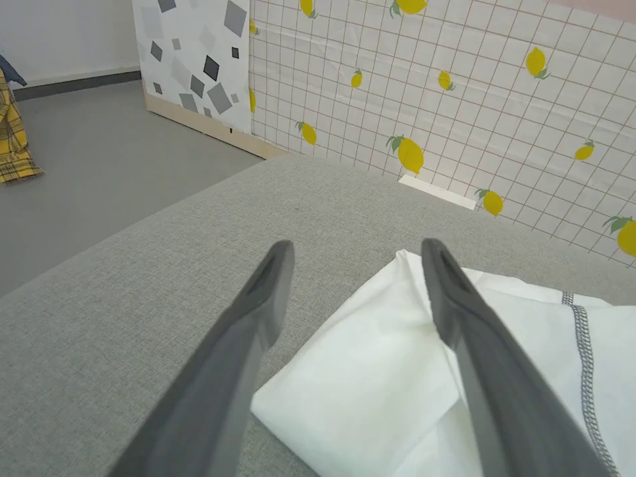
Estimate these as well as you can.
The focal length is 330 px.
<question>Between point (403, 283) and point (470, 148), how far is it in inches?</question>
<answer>About 27.8 in</answer>
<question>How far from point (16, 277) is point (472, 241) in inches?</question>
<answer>About 33.9 in</answer>
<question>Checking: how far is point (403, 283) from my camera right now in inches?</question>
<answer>About 10.3 in</answer>
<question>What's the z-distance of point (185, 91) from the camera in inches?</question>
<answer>About 48.0 in</answer>
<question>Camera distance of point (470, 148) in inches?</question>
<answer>About 32.3 in</answer>
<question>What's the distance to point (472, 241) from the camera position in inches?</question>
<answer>About 13.2 in</answer>
